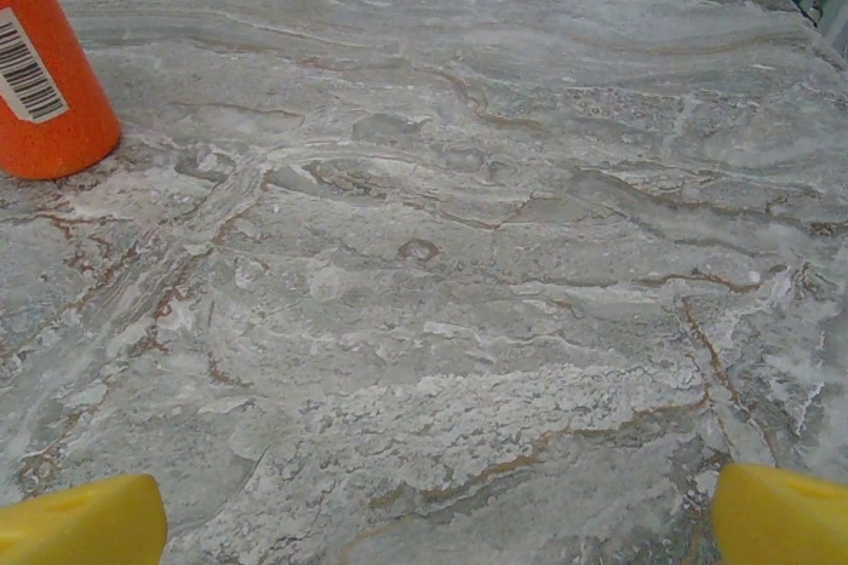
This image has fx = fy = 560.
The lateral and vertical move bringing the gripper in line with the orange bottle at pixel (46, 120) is 0.150 m left and 0.039 m up.
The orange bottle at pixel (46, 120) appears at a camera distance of 0.214 m.
